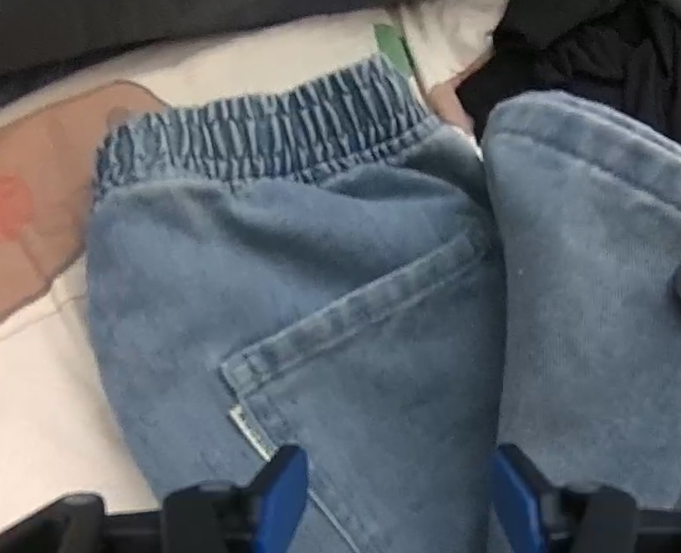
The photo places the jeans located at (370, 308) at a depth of 236 mm.
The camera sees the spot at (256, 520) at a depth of 95 mm.
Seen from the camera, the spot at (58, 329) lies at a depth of 216 mm.
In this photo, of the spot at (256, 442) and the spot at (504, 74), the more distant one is the spot at (504, 74).
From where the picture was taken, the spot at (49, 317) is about 217 mm away.
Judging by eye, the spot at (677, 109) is 388 mm from the camera.
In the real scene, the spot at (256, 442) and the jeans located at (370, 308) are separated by 67 mm, point to point.
